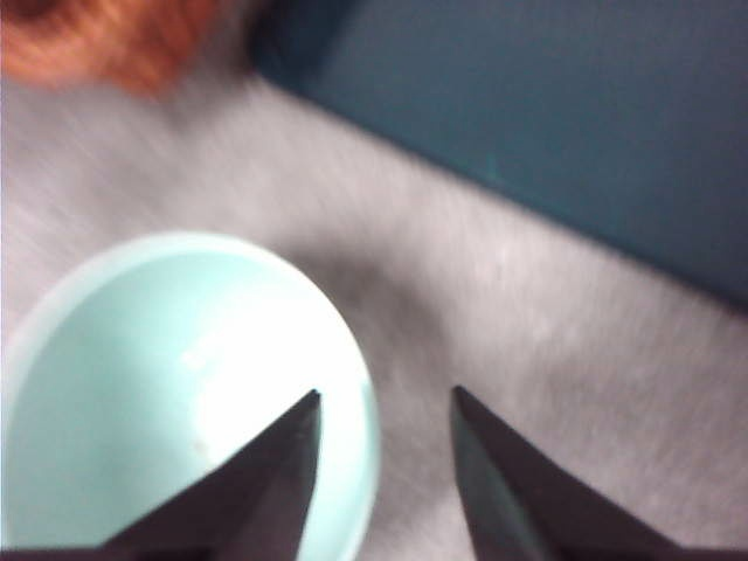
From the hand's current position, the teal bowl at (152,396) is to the left.
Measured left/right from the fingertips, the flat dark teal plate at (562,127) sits 68 millimeters right.
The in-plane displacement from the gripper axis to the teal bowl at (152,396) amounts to 88 millimeters left and 42 millimeters down.
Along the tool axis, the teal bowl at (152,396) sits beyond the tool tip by 66 millimeters.
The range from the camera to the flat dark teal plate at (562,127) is 203 millimeters.
